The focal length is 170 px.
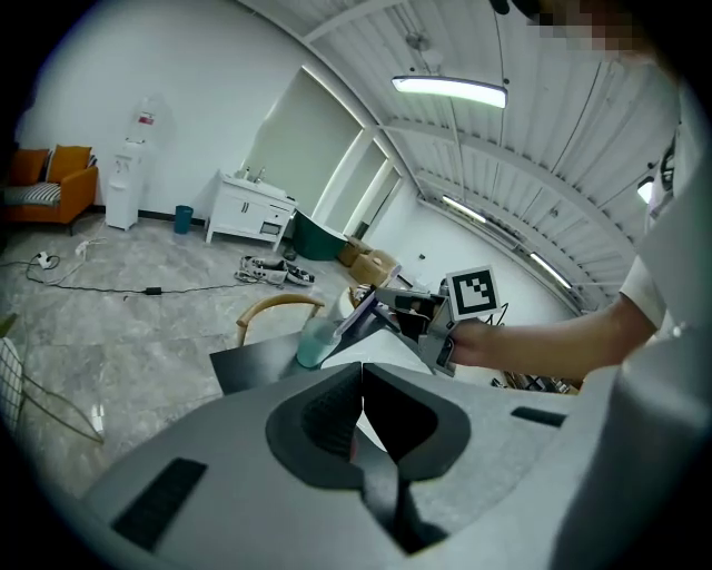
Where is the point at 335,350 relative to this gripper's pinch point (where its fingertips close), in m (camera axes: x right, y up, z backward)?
(-0.070, -0.129, -0.317)

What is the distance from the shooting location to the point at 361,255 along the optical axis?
3028mm

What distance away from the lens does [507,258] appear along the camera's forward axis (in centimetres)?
355.2

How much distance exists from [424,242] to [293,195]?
3.847 metres

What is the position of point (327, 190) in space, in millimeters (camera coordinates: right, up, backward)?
(-573, 1675, -2838)

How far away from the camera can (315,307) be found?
0.753 meters

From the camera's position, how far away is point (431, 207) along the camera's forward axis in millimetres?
4455

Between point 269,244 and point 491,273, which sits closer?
point 491,273

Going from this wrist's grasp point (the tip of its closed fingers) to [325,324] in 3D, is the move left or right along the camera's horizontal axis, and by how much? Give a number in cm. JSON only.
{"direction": "left", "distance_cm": 7.7}

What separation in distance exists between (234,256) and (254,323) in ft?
3.198

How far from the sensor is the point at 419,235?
190.92 inches

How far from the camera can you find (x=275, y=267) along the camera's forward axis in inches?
72.51

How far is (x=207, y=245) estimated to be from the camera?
148.2 cm

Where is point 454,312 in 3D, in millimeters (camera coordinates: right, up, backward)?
(121, -39, -194)

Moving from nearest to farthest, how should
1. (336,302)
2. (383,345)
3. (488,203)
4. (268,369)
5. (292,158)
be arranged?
(268,369)
(383,345)
(336,302)
(292,158)
(488,203)

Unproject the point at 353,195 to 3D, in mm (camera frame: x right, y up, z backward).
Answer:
(-118, 1830, -3311)

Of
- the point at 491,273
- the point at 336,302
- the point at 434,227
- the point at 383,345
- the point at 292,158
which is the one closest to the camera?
the point at 491,273

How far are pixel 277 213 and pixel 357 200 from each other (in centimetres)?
205.4

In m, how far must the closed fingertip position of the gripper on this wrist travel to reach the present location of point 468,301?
0.155

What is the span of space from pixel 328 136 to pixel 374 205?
6.648 ft

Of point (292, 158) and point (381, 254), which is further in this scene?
point (381, 254)

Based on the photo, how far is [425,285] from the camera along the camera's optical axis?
4642 mm

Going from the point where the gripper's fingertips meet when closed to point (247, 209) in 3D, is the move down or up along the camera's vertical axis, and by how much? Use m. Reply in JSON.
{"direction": "up", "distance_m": 0.897}

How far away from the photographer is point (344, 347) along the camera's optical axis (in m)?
0.455

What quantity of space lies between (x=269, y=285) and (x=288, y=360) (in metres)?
1.537

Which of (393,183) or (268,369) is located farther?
(393,183)

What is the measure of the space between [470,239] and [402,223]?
6.691ft
